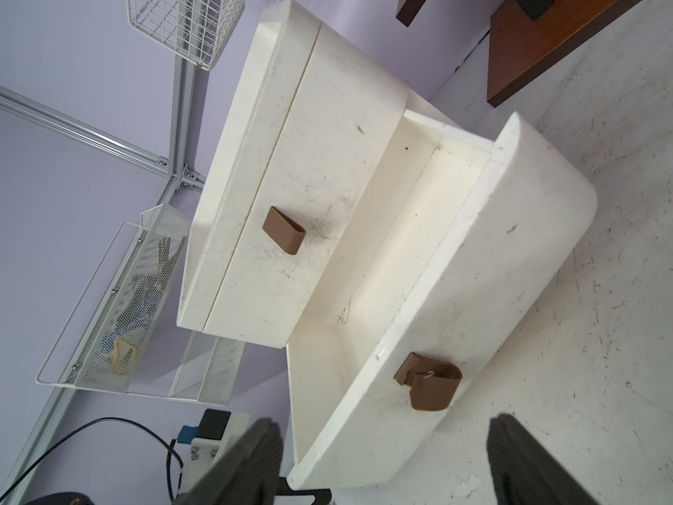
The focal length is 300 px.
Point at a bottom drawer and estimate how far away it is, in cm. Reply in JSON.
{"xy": [471, 219], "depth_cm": 14.9}
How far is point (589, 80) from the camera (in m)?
0.29
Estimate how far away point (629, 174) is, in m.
0.24
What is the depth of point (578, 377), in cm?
22.2
